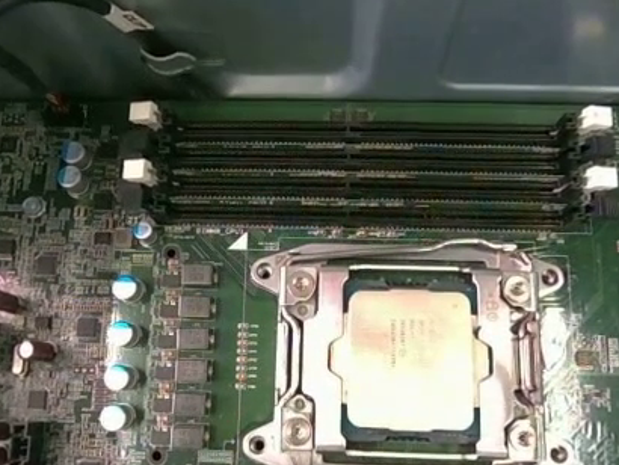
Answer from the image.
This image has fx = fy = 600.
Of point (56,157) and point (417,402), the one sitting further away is point (56,157).
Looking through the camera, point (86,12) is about 0.17m away.
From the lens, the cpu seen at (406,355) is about 0.18m away.
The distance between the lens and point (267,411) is 0.19m.
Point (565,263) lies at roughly 0.20m from the camera.
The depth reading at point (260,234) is 0.20m.
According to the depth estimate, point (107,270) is 0.20m from the camera.
